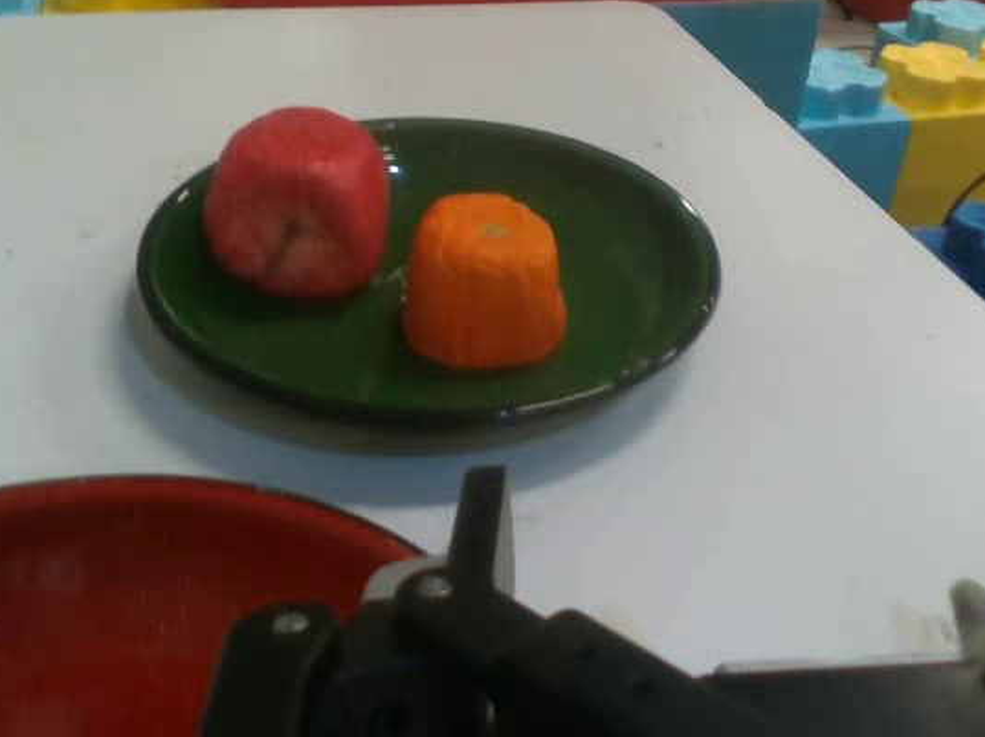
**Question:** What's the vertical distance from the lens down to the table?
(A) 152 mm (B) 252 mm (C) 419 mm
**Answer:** B

